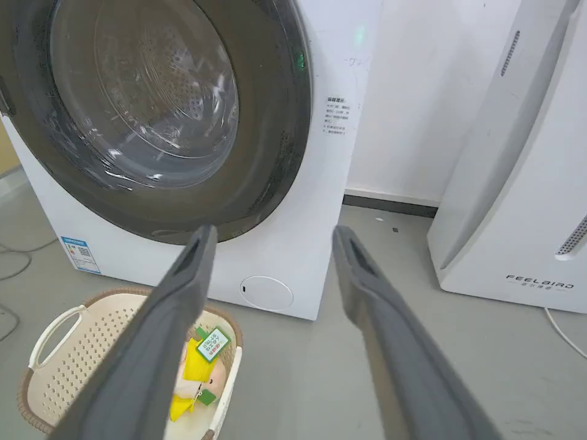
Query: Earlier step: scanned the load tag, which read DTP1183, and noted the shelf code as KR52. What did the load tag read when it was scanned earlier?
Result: The load tag read DTP1183.
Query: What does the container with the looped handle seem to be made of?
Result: It seems to be made of plastic.
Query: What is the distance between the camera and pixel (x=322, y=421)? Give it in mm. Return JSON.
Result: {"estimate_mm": 537}
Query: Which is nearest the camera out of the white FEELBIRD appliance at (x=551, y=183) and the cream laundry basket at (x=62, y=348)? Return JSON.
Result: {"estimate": "cream laundry basket"}
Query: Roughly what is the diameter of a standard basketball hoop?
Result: About 46 cm (18 inches)
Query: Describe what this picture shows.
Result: A gripper's two grey fingers reach toward a white front-loading washing machine, with a cream basket holding a soft toy-like item on the floor and another white appliance to the right.
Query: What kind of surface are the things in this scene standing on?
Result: They are standing on a smooth, plain grey floor.
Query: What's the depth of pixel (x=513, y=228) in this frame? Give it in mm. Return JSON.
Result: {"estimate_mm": 627}
